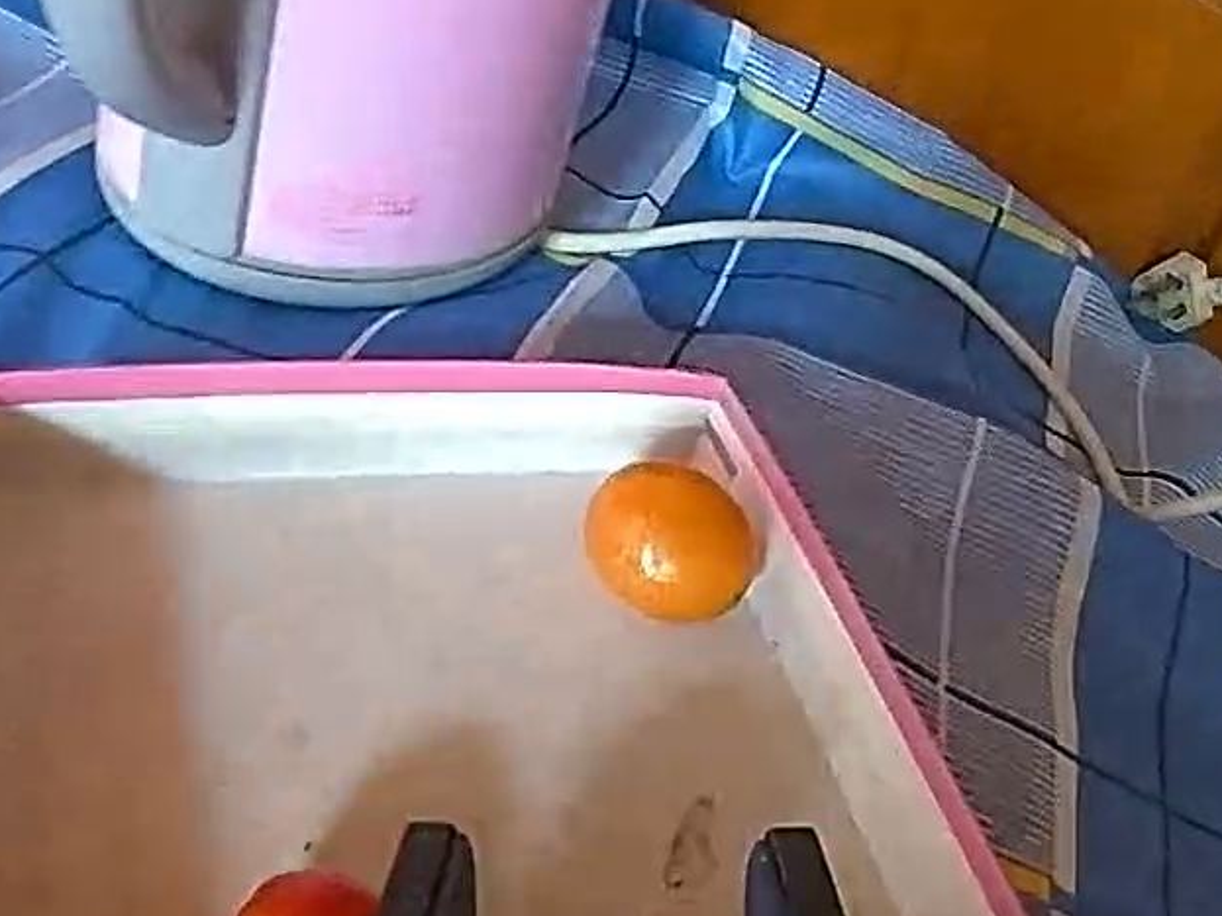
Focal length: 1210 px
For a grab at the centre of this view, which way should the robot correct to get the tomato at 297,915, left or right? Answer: left
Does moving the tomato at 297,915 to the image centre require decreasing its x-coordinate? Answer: no
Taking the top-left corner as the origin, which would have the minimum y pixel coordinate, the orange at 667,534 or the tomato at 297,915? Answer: the orange
